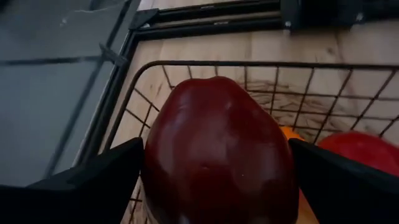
Find: distance between gripper tips and the dark red apple near <218, 152>. I need it in cm.
Answer: 3
